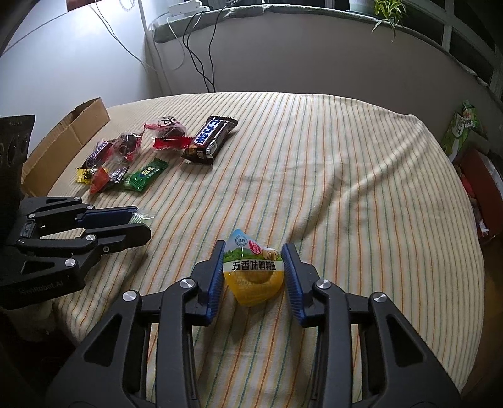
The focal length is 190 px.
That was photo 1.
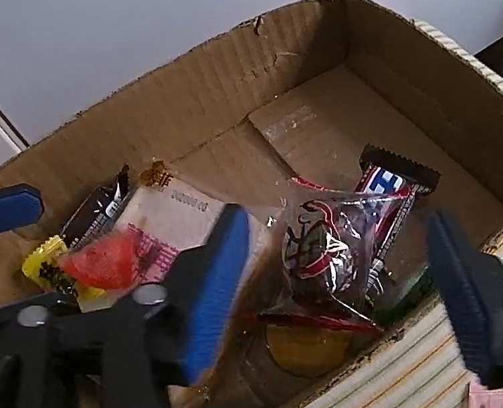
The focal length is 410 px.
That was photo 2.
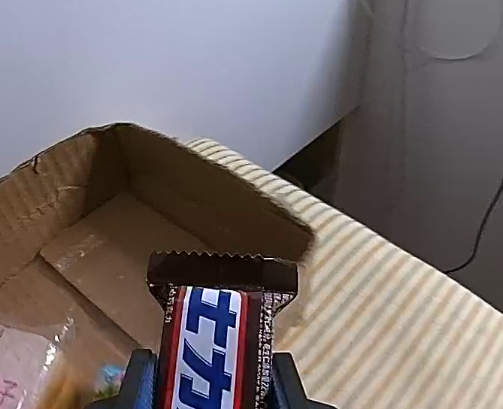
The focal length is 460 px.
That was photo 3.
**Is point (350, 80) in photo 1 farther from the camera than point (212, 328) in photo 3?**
Yes.

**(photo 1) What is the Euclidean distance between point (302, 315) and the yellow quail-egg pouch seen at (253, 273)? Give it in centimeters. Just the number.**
4.2

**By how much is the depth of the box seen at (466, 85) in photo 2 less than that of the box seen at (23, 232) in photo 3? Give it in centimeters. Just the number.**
8.9

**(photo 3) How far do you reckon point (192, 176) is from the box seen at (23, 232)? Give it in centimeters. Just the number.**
11.3

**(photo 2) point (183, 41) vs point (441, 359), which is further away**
point (183, 41)

